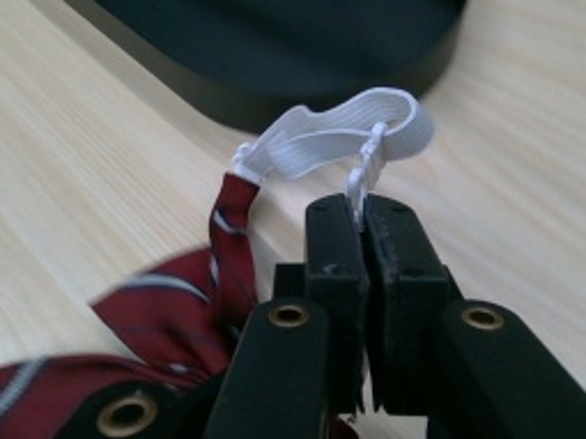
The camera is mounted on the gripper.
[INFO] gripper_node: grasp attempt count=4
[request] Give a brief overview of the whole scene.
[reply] A black gripper pinches the end of a white elastic strap attached to a dark red striped bow tie or similar neckwear. The fabric lies on a pale wood-grain surface, and part of a dark, rounded container is visible at the top.
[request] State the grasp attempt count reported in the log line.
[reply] 4 attempts
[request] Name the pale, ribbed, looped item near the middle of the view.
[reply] A white elastic strap
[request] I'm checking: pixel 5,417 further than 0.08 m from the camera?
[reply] Yes
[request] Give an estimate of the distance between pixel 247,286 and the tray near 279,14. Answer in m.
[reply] ~0.150 m
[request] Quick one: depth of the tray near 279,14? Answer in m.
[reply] ~0.253 m
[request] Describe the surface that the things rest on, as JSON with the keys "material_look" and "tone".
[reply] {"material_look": "wood grain", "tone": "light"}
